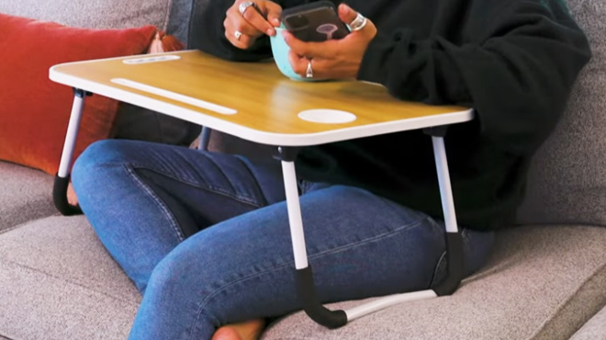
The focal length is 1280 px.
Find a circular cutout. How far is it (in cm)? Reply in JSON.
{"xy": [327, 116], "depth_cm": 191.6}
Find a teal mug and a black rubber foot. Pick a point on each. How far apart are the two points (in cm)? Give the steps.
Teal mug: at (284, 56), depth: about 218.7 cm
Black rubber foot: at (453, 265), depth: about 211.1 cm
Difference across the image: about 45.0 cm
Depth difference = 218.7 - 211.1 = 7.6 cm
Distance = sqrt(difference across the image^2 + depth difference^2) = sqrt(45.0^2 + 7.6^2) = 45.6 cm
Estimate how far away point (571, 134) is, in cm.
232.1
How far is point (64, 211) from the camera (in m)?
2.517
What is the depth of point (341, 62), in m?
2.012
